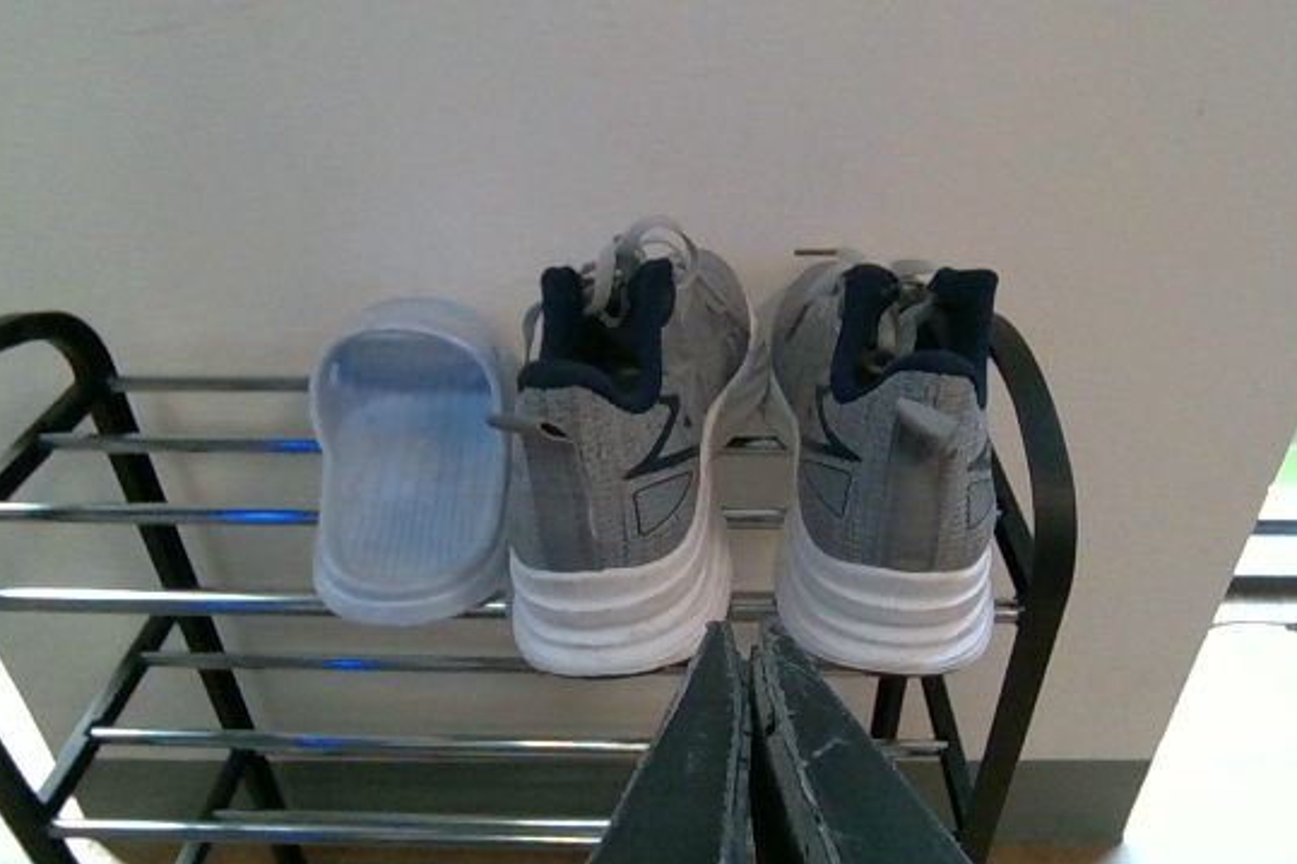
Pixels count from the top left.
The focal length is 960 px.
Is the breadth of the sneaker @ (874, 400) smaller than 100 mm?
Yes.
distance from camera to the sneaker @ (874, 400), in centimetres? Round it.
Somewhere near 30 cm.
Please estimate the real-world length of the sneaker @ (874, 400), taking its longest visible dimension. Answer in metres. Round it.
My estimate is 0.15 m.
